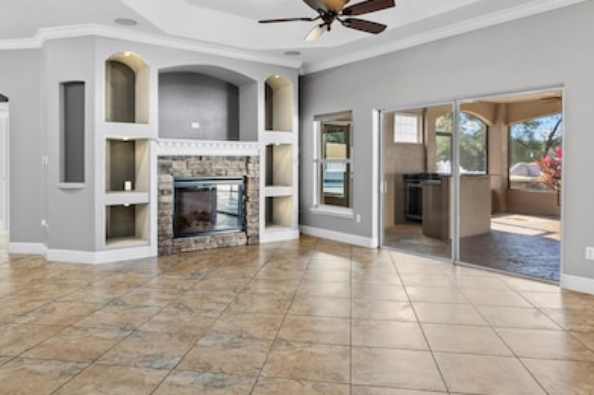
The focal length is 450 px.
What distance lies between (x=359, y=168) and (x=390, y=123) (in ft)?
3.04

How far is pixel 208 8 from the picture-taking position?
5384 millimetres

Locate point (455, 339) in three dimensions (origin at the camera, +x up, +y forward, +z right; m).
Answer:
(-0.99, 3.25, 1.11)

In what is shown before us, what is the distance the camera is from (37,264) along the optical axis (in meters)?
5.46

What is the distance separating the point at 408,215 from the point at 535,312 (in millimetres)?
3772

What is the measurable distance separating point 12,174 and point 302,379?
17.8ft

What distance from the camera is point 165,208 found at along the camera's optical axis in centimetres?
600

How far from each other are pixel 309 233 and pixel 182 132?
8.80ft

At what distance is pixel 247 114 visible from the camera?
7.05m

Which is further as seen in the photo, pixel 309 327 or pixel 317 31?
pixel 317 31

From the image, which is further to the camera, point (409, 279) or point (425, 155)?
point (425, 155)

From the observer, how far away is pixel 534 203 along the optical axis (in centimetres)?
840

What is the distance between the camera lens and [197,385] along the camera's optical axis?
2549 millimetres

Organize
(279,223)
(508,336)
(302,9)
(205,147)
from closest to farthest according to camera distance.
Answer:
(508,336) < (302,9) < (205,147) < (279,223)

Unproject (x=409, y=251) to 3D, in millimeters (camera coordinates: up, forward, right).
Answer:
(-732, 6220, 1541)

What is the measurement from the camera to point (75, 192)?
5.49m

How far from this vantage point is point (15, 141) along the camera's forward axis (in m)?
6.03

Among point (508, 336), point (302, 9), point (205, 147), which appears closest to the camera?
point (508, 336)

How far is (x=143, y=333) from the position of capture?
3287mm

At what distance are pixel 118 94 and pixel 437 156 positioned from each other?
4.68 meters

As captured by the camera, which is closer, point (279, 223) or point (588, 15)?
point (588, 15)

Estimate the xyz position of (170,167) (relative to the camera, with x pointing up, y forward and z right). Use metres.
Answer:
(0.43, 6.03, -1.74)

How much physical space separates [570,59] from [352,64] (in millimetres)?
3074
